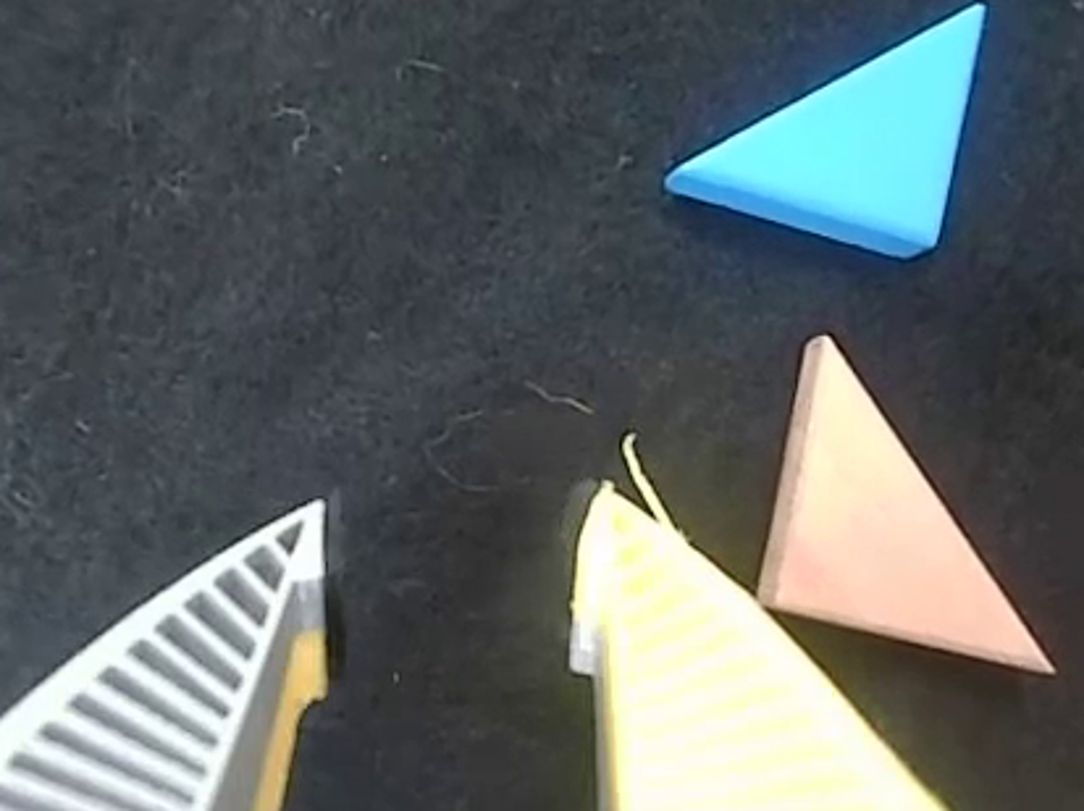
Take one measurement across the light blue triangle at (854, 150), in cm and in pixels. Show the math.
Real span: about 2.5 cm
Edge pixels: (820, 87), (912, 255)
Span in the image = sqrt((912 - 820)^2 + (255 - 87)^2) = 192 px
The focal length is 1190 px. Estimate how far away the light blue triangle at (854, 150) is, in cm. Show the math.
Distance = focal length * real span / span in the image = 1190 * 2.5 / 192 = 15.5 cm
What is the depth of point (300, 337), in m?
0.153
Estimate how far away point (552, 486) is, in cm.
15.2
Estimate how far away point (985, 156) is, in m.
0.161
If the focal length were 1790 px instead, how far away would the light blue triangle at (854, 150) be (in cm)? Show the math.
Distance = focal length * real span / span in the image = 1790 * 2.5 / 192 = 23.3 cm
